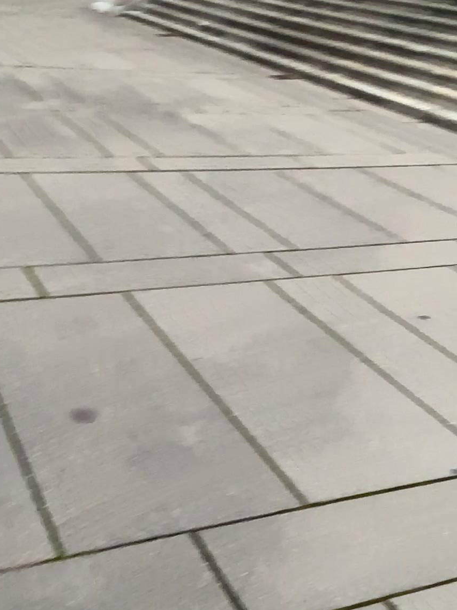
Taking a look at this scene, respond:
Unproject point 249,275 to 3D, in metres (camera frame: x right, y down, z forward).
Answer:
(0.11, -0.15, 4.30)

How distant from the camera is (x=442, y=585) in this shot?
91.3 inches

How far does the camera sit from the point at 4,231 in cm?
449

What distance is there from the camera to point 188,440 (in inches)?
113

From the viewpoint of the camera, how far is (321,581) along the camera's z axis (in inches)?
90.1

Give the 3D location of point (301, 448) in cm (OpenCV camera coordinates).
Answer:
(25, 48, 289)

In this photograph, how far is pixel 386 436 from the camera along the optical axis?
9.92 ft

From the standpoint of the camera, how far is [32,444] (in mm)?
2718

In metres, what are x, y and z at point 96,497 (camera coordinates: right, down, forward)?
(-0.39, 0.56, 2.51)

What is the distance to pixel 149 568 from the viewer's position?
7.37 feet

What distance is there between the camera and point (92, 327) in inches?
140

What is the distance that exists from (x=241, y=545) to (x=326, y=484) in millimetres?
433

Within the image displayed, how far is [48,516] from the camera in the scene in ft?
7.85

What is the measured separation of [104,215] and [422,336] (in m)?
2.01
